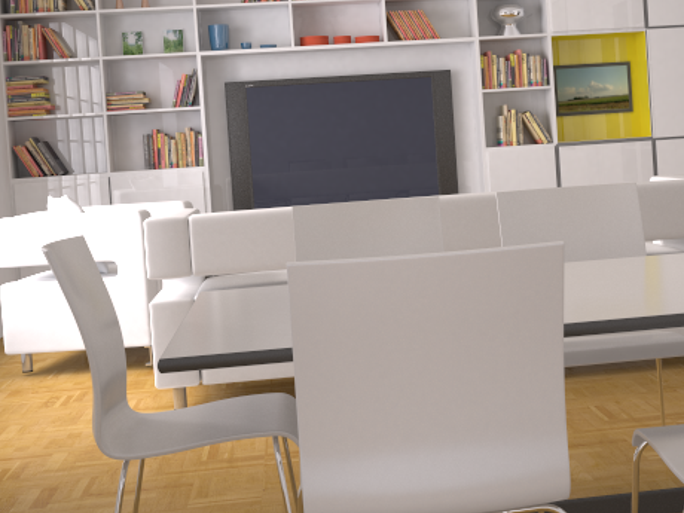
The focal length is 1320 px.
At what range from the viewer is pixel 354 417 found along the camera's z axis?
7.58 ft

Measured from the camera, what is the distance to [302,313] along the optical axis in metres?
2.25

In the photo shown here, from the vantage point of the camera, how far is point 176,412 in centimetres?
348

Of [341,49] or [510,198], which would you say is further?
[341,49]

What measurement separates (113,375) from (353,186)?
6464mm

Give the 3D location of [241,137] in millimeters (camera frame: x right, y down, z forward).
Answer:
(-724, -870, 9715)

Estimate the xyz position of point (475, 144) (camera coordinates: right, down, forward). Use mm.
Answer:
(1000, -839, 9875)

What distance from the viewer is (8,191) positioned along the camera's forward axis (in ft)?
30.9

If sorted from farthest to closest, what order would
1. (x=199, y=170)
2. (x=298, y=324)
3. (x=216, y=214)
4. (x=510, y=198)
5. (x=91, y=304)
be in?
(x=199, y=170)
(x=216, y=214)
(x=510, y=198)
(x=91, y=304)
(x=298, y=324)

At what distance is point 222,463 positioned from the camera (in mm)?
4876

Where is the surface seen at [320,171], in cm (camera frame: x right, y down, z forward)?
(-15, -63, 976)

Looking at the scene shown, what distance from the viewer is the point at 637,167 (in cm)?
963

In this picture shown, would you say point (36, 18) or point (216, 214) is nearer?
point (216, 214)

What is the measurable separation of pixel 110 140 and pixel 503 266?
7701 millimetres

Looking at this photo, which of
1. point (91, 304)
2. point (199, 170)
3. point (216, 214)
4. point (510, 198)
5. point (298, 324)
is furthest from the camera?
point (199, 170)

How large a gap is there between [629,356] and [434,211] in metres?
0.83

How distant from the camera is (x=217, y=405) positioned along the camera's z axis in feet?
11.4

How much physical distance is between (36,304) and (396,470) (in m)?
5.11

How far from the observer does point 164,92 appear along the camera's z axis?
975 centimetres

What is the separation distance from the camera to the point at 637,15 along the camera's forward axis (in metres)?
9.54

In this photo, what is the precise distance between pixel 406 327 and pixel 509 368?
203 mm

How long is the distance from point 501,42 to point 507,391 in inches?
306
